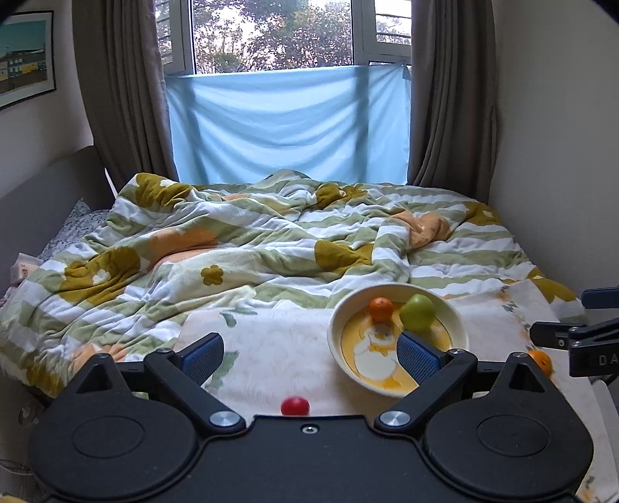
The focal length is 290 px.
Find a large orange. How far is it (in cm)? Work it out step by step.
Location: (381, 308)
Edge pixels: (368, 309), (393, 309)
Size in pixels = 393 − 368 = 25 px
Actual size ≈ 3.6 cm
Depth = focal length × actual size / size in pixels = 290 × 3.6 / 25 = 41.8 cm
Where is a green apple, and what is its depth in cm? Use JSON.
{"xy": [418, 313], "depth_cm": 36.2}
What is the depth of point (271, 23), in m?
1.025
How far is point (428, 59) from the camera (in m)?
0.936
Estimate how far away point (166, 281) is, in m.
0.737
